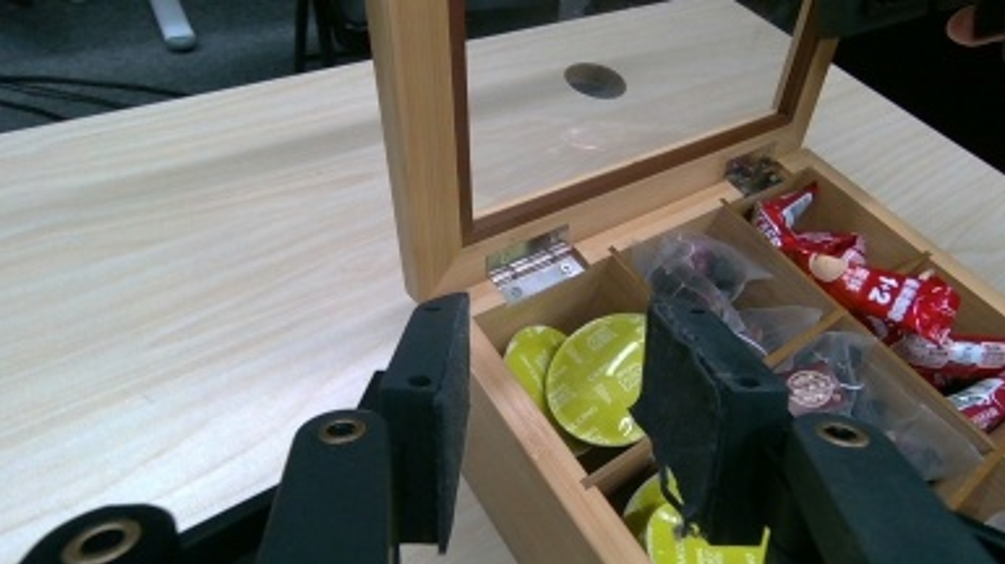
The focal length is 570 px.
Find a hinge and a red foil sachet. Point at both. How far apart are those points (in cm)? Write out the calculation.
Hinge: pixel (541, 262), depth ≈ 21.8 cm
Red foil sachet: pixel (993, 398), depth ≈ 22.4 cm
Offset in the image plane ≈ 18.8 cm
Depth offset = 22.4 − 21.8 = 0.6 cm
Straight-line distance = √(offset in the image plane² + depth offset²) = √(18.8² + 0.6²) = 18.8 cm
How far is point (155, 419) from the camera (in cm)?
23.3
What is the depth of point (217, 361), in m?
0.253
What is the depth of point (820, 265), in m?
0.235
